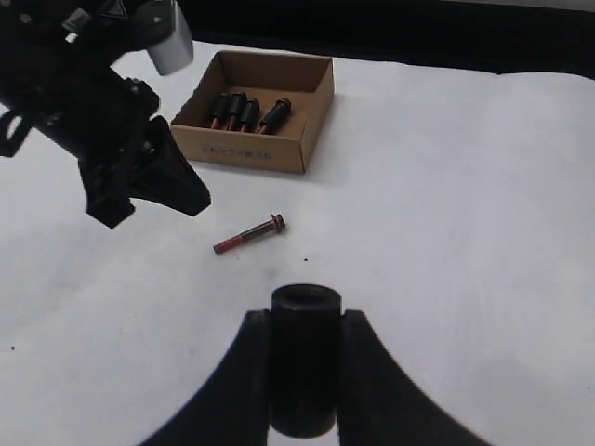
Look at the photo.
[INFO] the cardboard box span across (cm): 16.1
[INFO] camera range to the bolt at pixel x=277, y=223 (cm): 44.3
